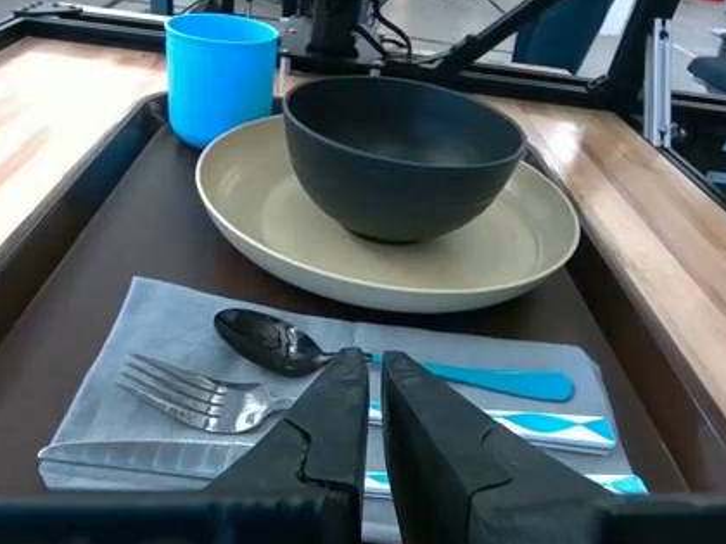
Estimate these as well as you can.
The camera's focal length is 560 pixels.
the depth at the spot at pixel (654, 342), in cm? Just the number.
29.7
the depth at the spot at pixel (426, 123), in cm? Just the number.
41.5
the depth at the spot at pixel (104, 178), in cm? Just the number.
37.7
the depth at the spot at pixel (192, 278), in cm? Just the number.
31.6
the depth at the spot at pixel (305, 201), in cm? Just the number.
40.4
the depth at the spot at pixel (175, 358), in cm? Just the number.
26.4
